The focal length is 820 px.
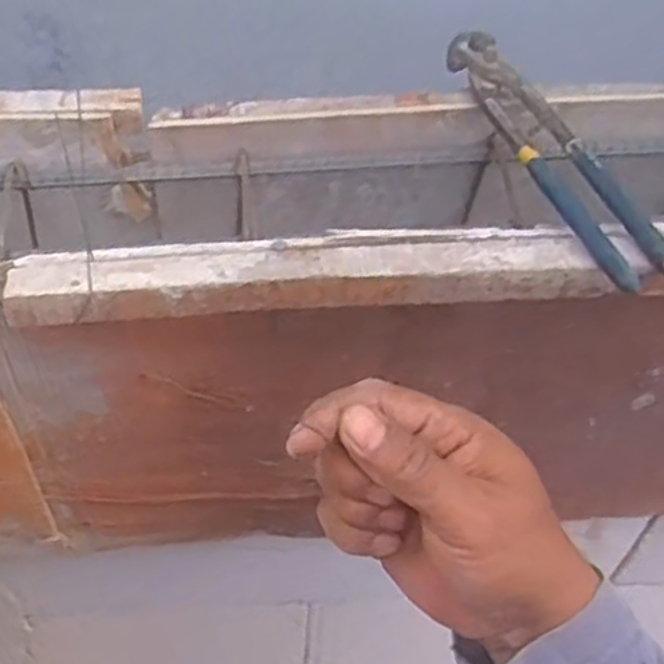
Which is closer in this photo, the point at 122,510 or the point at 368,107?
the point at 368,107

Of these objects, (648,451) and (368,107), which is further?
(648,451)

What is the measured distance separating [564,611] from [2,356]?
352 millimetres

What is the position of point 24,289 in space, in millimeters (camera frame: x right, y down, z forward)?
(-164, -21, 428)

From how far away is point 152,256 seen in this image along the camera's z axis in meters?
0.455

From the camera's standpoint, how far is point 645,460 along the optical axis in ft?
2.143

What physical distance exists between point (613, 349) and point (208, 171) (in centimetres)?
28.9

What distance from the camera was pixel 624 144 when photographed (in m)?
0.581

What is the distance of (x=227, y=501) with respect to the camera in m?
0.636

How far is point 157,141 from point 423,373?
9.07 inches

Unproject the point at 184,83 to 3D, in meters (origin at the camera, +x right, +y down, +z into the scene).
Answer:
(-0.226, -0.360, 1.267)

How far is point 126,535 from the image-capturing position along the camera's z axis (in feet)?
2.137

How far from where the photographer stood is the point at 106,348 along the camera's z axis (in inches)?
19.90

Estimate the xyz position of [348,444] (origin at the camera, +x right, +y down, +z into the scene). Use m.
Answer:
(0.005, 0.048, 0.337)

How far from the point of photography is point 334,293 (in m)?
0.451

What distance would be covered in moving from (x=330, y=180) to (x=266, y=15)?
0.734m

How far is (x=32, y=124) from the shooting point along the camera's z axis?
0.526 metres

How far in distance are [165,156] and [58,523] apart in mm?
297

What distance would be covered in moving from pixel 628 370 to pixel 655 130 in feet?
0.509

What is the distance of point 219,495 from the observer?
629 millimetres
